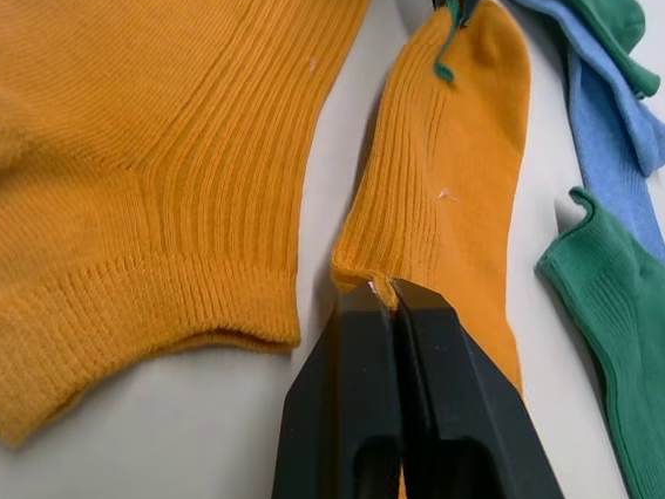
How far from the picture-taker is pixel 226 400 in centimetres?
10.1

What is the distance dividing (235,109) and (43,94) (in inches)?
1.70

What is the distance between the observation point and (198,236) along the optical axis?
104 millimetres

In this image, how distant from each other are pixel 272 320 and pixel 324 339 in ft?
0.092

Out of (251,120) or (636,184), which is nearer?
(251,120)

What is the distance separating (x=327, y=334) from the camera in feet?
0.270

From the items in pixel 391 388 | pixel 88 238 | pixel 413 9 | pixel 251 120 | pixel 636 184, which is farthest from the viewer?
pixel 636 184

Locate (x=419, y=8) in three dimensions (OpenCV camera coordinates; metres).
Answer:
(0.039, -0.108, 0.202)

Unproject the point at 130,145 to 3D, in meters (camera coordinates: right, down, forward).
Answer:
(-0.045, -0.023, 0.103)

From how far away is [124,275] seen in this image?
93 millimetres

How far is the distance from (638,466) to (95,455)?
20.0cm

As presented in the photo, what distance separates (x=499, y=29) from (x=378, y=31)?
0.059m

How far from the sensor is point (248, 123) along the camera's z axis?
12.2 centimetres

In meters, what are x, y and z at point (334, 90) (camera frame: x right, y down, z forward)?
(0.001, -0.053, 0.154)

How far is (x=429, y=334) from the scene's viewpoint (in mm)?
72

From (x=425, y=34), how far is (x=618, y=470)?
191mm

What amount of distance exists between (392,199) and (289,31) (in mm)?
62

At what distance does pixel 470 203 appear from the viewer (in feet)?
0.555

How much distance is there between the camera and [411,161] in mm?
148

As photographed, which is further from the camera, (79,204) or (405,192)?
(405,192)

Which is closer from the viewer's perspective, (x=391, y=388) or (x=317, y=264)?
(x=391, y=388)

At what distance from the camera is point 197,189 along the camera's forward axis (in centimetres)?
10.9

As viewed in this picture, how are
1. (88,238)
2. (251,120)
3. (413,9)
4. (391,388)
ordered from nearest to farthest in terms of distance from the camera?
1. (391,388)
2. (88,238)
3. (251,120)
4. (413,9)
